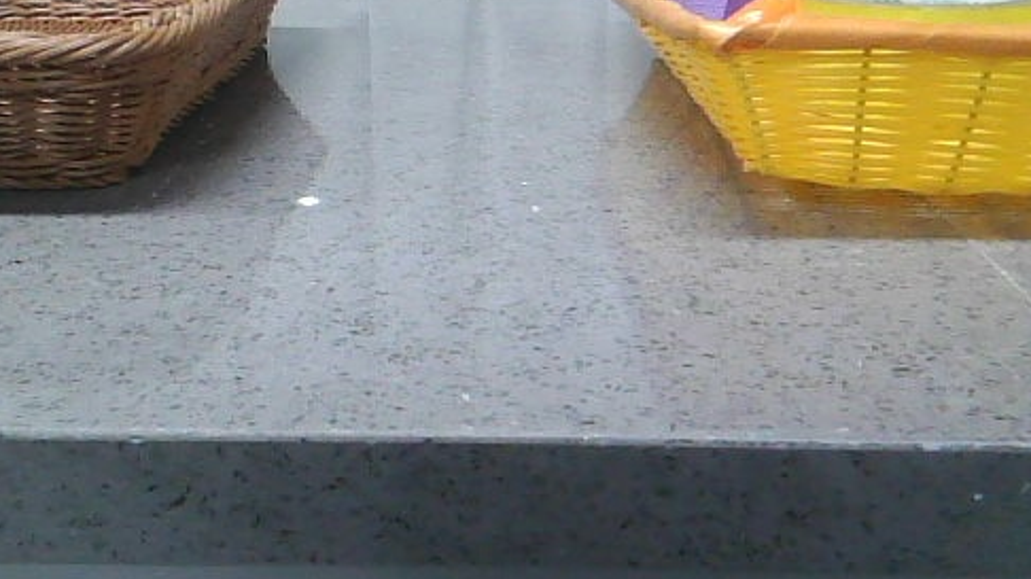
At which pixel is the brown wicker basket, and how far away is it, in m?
(18, 54), 0.350 m
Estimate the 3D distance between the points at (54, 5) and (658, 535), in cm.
56.8
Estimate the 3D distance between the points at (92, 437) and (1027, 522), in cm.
23.0
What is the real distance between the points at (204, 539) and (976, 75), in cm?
27.1
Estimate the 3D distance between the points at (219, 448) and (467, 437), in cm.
6.0
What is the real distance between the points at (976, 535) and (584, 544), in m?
0.097
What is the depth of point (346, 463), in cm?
25.5
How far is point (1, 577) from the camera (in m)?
0.293
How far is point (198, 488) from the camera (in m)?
0.258
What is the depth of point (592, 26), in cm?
86.1
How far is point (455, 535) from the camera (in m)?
0.262
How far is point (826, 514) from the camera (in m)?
0.257
